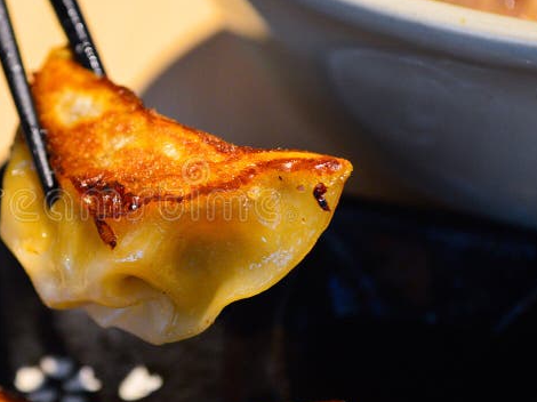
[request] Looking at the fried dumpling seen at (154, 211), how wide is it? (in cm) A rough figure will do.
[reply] About 5 cm
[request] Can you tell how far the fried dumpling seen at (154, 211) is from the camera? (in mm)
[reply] About 295 mm
